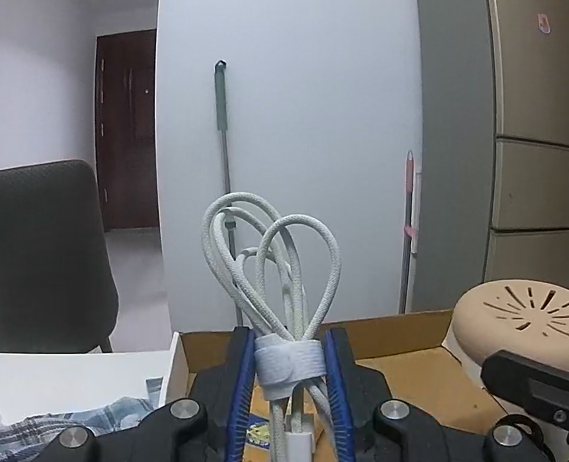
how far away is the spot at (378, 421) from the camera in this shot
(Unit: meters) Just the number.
0.07
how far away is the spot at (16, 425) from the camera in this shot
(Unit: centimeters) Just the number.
15
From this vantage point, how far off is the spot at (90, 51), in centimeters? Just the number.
321
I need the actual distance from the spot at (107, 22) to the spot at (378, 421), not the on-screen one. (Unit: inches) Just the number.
171
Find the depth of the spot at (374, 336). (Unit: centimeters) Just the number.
30
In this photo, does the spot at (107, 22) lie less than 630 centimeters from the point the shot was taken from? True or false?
true
